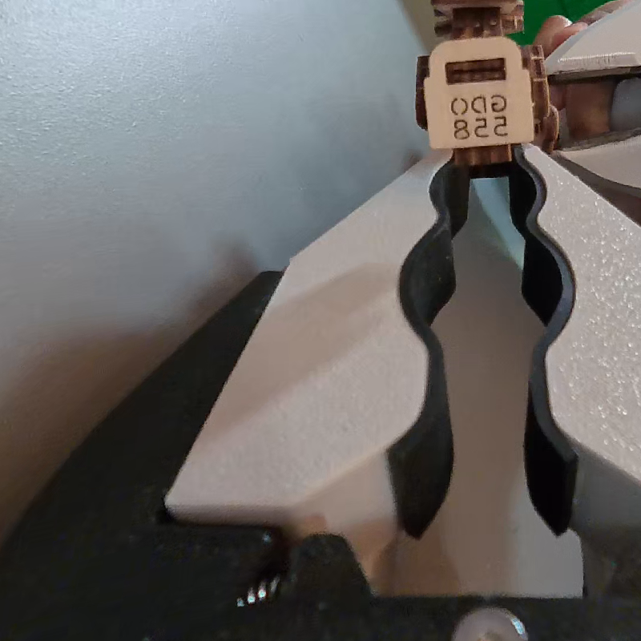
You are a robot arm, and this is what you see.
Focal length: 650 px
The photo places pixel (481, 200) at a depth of 287 mm.
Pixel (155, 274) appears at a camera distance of 135 mm.
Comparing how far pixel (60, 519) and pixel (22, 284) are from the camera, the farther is pixel (22, 284).
